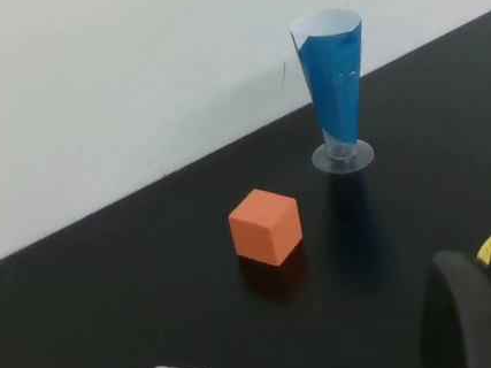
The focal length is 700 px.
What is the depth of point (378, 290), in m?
0.476
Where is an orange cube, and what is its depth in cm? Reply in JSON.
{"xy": [263, 223], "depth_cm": 50.6}
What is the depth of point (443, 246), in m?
0.502
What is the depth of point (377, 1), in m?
0.761
